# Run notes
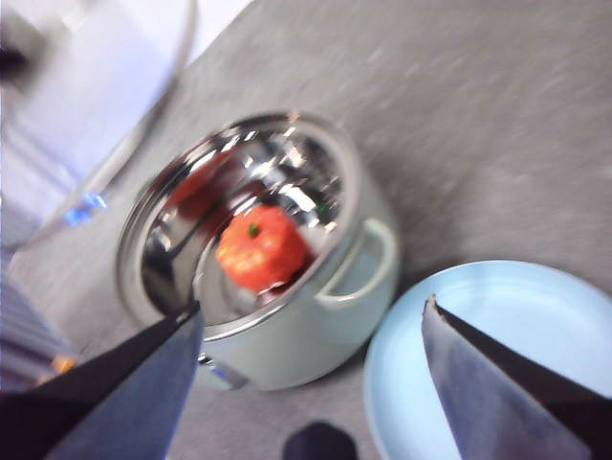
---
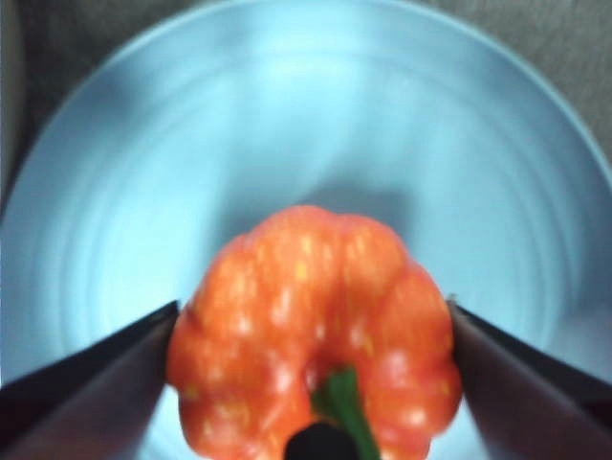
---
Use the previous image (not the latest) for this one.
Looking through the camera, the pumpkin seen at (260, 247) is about 37.0 cm away.
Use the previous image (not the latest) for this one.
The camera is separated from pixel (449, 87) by 53.3 cm.
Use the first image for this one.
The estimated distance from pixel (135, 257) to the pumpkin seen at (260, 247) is 11.7 cm.
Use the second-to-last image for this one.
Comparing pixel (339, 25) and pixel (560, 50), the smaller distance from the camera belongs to pixel (560, 50).
